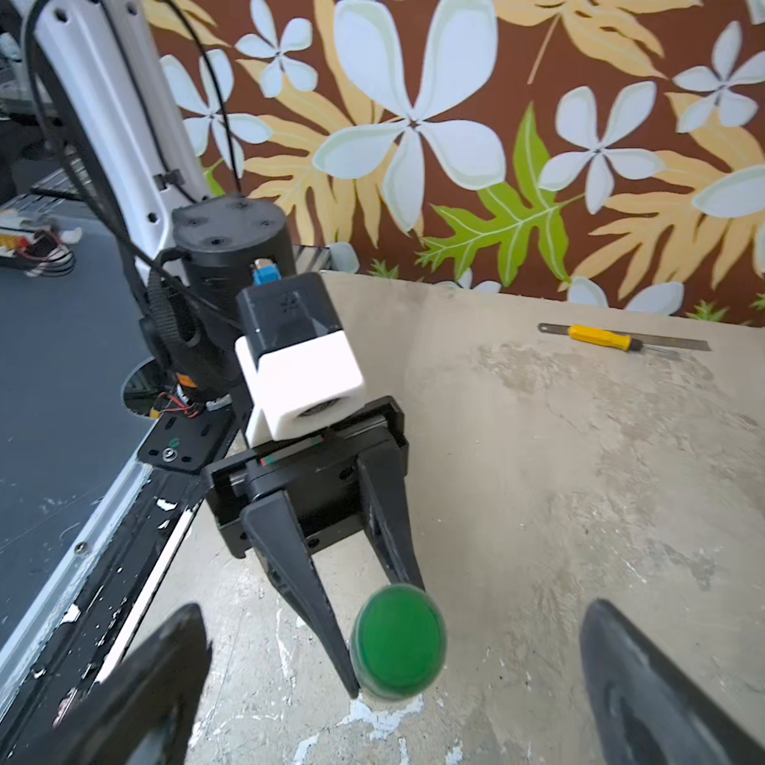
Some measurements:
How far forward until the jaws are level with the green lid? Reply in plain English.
3.8 cm along the approach axis.
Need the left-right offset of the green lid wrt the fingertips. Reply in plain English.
Best guess: 0.2 cm right.
